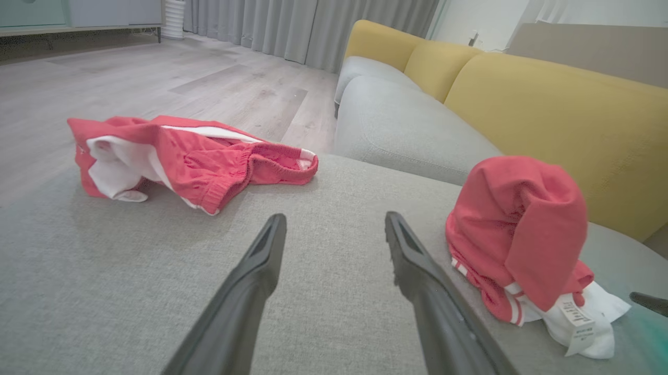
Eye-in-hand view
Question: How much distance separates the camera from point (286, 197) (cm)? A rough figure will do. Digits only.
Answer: 30

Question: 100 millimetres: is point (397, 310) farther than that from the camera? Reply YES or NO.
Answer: YES.

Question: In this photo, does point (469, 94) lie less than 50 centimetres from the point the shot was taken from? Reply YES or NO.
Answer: NO.

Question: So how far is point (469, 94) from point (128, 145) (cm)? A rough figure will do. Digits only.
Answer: 151

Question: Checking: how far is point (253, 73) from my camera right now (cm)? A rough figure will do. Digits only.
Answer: 229

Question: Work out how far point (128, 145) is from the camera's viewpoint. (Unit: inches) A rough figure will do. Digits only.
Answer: 7

